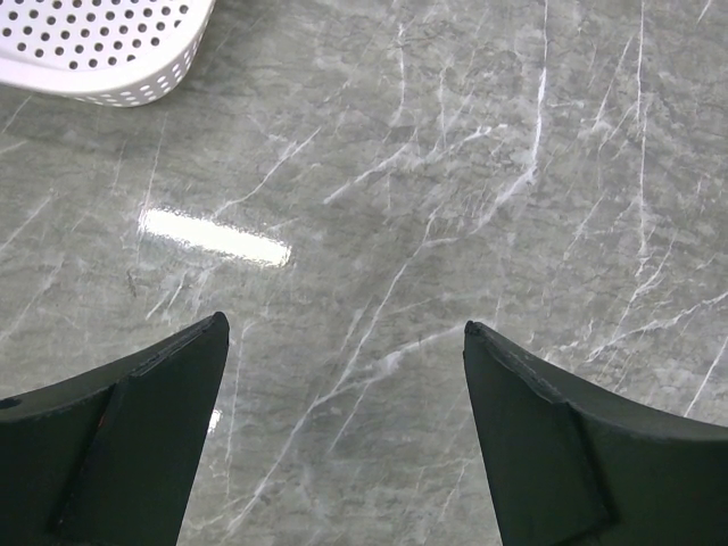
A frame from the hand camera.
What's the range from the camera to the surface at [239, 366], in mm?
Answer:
317 mm
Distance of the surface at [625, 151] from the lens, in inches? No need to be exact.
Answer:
16 in
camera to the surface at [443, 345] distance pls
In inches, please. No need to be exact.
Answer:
14 in
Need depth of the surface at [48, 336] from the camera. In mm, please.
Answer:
292 mm
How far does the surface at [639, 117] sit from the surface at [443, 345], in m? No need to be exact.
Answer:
0.28 m
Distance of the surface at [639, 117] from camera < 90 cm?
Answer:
Yes
